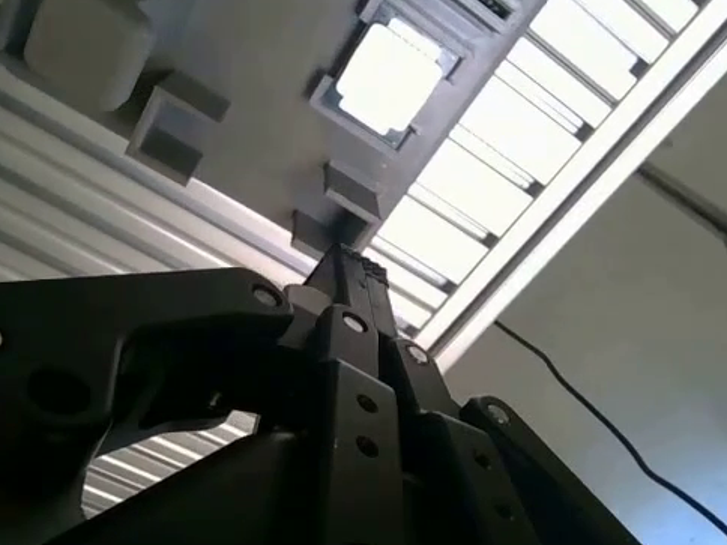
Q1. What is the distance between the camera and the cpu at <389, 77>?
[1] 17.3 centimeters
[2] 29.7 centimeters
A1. [2] 29.7 centimeters

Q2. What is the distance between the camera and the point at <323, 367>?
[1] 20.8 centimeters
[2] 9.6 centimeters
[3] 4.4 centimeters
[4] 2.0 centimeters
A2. [2] 9.6 centimeters

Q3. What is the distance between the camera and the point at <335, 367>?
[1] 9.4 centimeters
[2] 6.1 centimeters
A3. [1] 9.4 centimeters

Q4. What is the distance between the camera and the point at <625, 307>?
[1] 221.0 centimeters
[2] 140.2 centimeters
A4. [2] 140.2 centimeters

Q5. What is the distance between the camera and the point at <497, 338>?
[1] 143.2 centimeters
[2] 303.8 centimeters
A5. [1] 143.2 centimeters

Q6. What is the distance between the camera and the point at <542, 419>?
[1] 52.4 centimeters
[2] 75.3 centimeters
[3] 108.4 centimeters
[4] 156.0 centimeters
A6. [4] 156.0 centimeters

